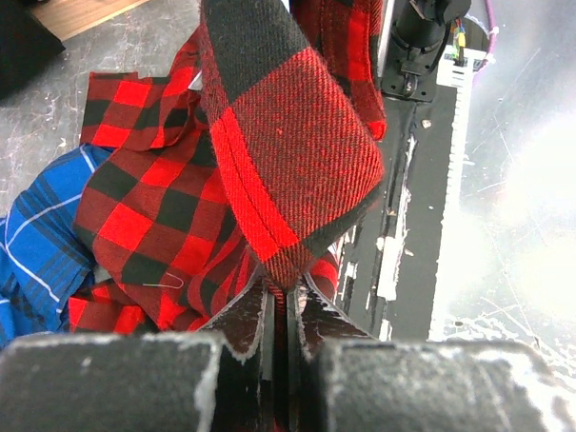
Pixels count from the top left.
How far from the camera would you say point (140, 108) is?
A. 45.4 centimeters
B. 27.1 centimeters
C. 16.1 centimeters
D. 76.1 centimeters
A
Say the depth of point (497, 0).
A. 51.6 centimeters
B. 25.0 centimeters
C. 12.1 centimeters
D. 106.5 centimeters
A
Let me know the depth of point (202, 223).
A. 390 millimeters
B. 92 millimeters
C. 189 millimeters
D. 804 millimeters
A
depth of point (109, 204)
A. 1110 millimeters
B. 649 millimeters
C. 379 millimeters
C
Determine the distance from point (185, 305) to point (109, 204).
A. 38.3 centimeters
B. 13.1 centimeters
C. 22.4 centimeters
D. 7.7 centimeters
B
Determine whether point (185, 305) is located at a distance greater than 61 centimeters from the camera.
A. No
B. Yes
A
